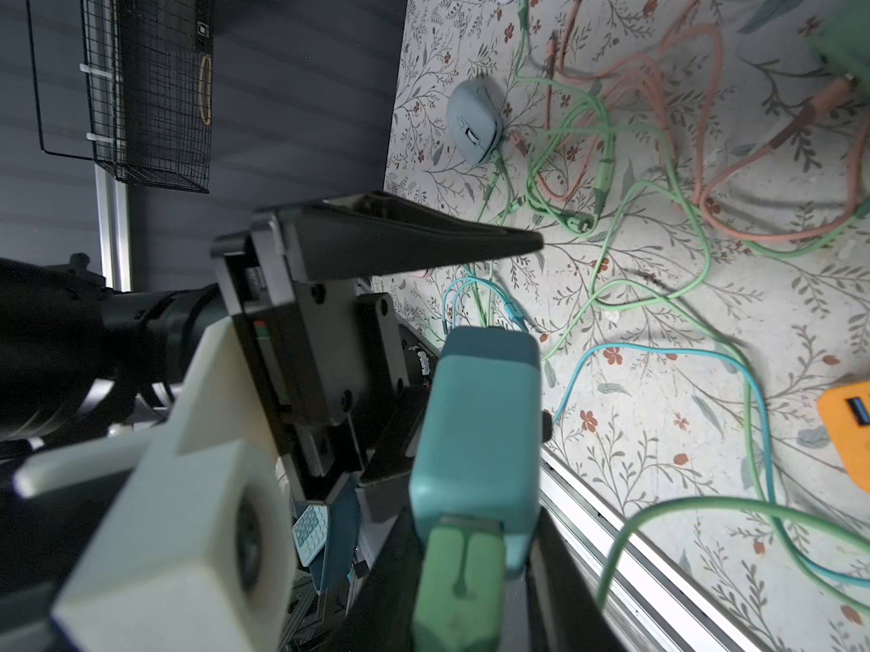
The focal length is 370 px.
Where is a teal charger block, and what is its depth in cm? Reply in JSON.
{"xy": [449, 487], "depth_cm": 7.3}
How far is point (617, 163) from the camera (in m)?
0.308
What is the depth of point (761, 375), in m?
0.233
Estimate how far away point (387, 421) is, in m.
0.171
